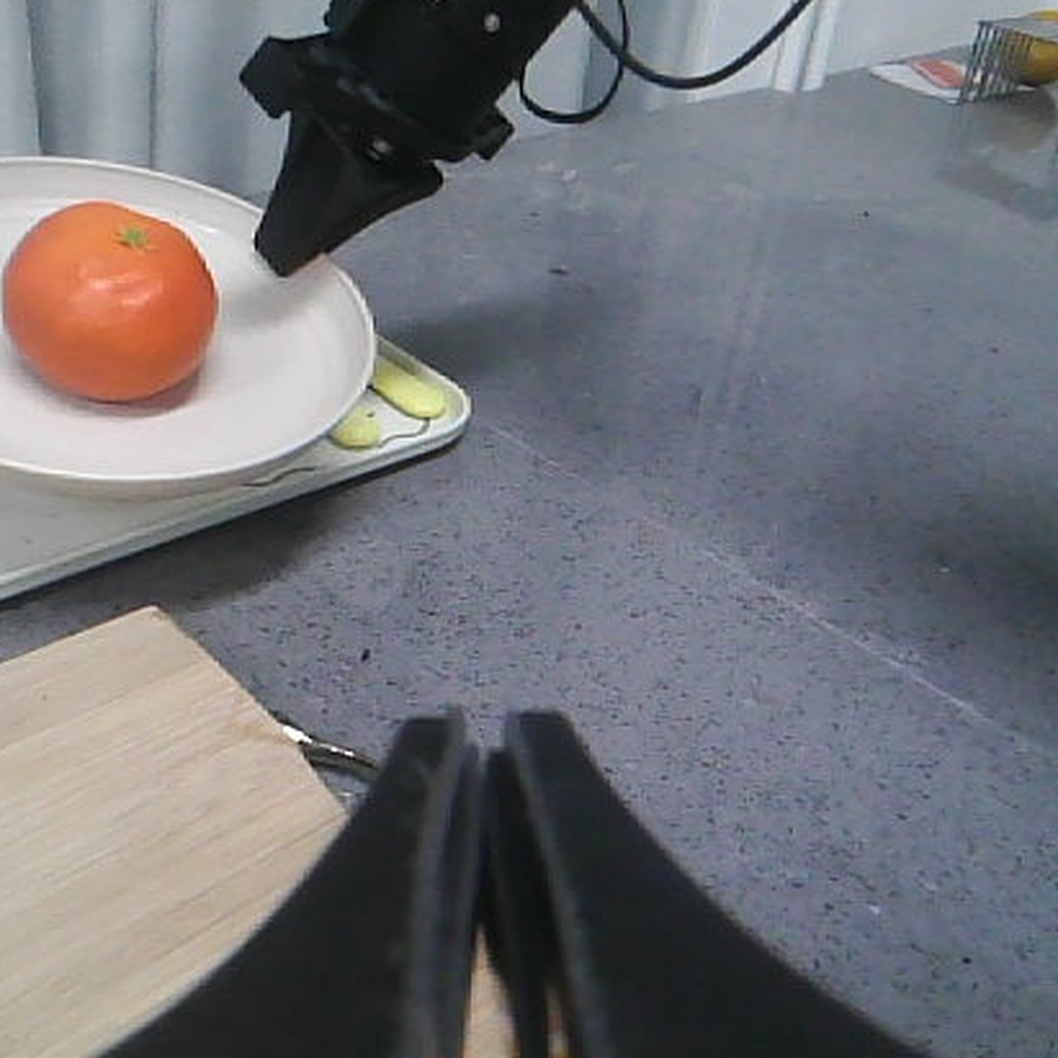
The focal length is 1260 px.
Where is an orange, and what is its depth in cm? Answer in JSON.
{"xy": [109, 289], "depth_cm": 43.2}
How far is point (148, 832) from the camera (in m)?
0.347
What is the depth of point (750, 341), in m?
0.704
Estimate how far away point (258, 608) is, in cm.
45.8
